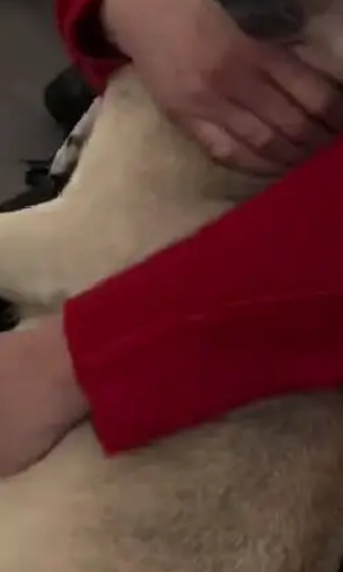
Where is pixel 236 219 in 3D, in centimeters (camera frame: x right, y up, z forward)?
(5, 5, 112)

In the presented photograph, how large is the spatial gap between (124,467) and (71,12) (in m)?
0.48

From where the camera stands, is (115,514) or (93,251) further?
(93,251)

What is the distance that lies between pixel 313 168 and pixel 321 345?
0.14 m

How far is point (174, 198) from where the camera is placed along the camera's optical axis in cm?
128

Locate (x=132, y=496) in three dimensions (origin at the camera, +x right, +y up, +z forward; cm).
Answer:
(-3, -16, 110)

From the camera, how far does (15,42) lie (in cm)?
254

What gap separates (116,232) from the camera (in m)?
1.29

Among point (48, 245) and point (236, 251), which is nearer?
point (236, 251)

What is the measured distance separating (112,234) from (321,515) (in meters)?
0.33

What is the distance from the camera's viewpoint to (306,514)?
111cm

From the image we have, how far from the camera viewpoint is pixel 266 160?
1.22 metres

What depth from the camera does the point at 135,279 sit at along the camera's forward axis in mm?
1132

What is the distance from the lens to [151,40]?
1.27 metres

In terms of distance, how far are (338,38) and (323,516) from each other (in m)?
0.38

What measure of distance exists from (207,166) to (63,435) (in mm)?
281

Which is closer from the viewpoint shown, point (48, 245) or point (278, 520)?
point (278, 520)

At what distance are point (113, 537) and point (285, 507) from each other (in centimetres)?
13

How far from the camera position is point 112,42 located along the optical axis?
1.37m

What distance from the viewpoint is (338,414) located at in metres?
1.15

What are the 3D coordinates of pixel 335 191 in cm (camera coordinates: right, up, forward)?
(12, 7, 107)
